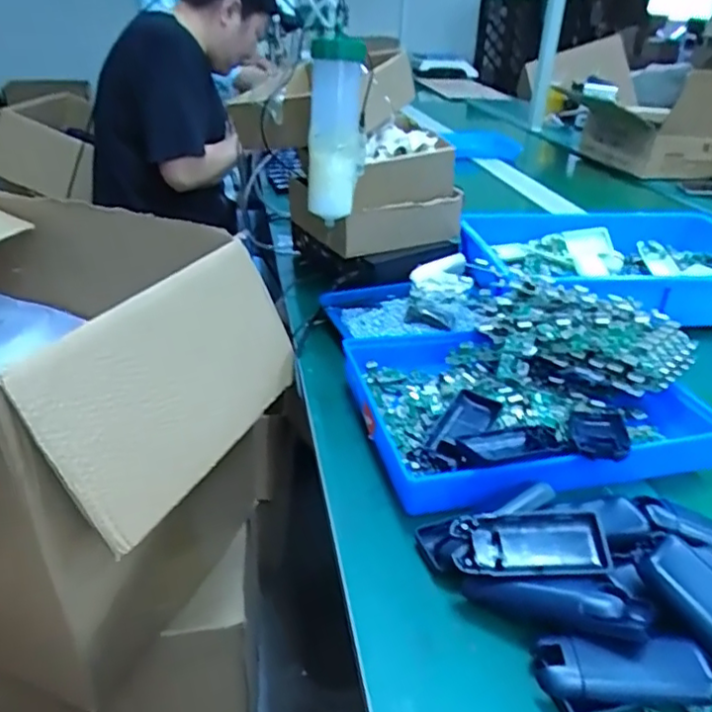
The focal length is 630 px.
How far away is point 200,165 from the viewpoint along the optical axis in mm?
1408

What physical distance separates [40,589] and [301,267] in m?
0.62

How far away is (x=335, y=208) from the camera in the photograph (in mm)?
770

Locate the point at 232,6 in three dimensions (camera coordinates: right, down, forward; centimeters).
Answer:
(-31.1, -88.3, 158.6)

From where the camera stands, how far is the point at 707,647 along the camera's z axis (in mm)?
410

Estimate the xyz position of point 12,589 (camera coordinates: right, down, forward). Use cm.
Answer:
(-34.1, 23.2, 62.2)

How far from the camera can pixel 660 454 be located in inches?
22.09

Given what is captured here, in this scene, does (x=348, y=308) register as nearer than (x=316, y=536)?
Yes

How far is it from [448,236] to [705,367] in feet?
1.43

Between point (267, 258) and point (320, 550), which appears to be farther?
point (267, 258)

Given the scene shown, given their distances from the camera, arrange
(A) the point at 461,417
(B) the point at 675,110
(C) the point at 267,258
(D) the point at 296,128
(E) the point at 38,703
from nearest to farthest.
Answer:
(A) the point at 461,417 < (E) the point at 38,703 < (D) the point at 296,128 < (C) the point at 267,258 < (B) the point at 675,110

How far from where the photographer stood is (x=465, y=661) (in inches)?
16.60

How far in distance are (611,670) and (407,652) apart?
0.13 meters

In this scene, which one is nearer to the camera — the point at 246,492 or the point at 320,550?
the point at 246,492

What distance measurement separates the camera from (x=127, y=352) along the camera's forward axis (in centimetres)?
56.0

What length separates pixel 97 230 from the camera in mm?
860

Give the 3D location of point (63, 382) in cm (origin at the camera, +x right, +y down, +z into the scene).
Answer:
(-23.2, 2.1, 49.9)

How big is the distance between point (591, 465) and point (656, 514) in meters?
0.06

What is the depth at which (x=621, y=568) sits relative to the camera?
17.61 inches

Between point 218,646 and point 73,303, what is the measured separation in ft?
1.95

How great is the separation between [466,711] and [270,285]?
1360mm

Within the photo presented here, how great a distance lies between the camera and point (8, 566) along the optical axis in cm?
60.1

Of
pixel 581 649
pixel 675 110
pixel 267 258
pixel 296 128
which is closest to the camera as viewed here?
pixel 581 649
